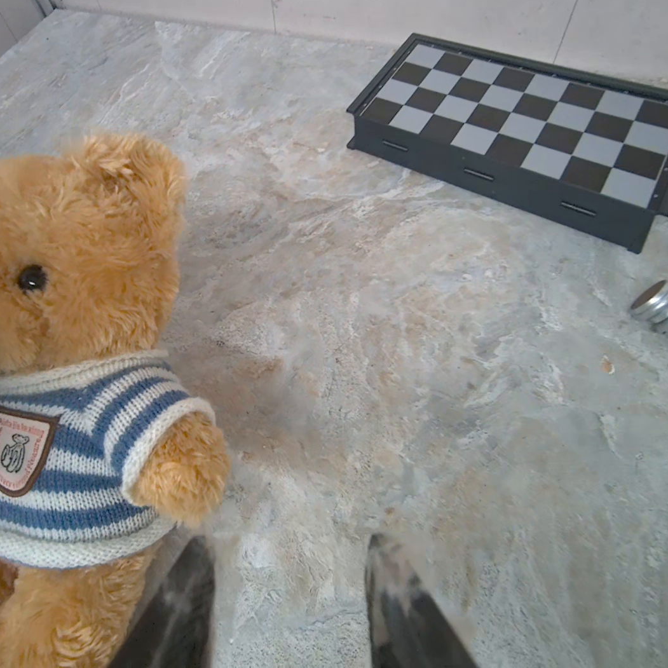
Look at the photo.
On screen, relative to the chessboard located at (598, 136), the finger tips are lower.
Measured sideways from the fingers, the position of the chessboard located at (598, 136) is 25 centimeters to the right.
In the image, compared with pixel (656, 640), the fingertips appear higher.
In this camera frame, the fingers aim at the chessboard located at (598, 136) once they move up.
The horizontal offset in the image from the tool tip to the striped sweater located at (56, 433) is 10 centimeters to the left.
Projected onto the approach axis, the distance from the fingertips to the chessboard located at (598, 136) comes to 29 centimeters.
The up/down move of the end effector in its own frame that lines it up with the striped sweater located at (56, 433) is 4 centimeters down.
